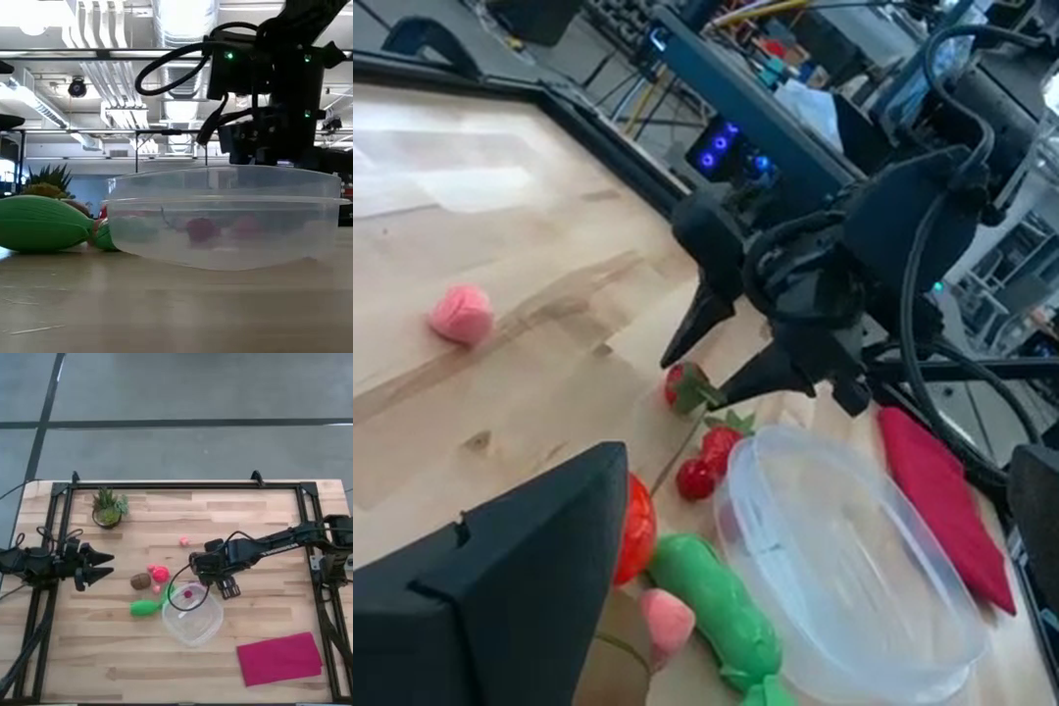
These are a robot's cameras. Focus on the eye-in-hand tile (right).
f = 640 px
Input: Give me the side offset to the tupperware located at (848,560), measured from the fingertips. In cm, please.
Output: Right by 5.0 centimetres
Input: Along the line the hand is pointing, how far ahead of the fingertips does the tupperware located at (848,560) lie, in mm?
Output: 293 millimetres
